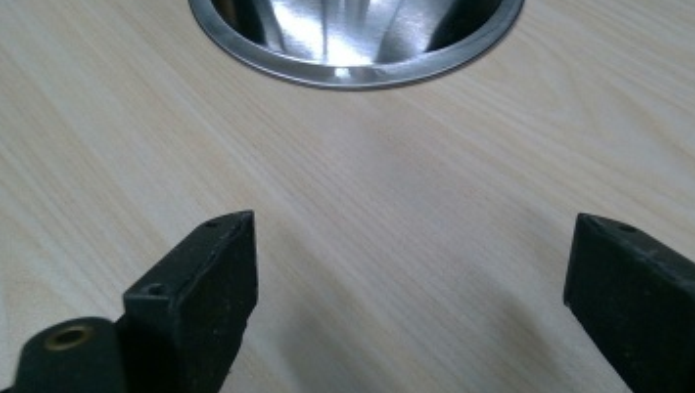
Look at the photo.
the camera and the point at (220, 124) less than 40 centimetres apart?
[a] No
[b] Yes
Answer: b
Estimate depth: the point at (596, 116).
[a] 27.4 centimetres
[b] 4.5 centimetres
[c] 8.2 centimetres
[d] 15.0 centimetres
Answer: d
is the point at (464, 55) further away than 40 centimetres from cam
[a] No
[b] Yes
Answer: a
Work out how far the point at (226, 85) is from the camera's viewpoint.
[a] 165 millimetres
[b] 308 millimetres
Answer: a
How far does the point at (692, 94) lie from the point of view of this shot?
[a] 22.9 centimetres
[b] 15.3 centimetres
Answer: b
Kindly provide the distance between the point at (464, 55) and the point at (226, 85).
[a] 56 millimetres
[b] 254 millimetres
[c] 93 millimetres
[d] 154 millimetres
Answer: c
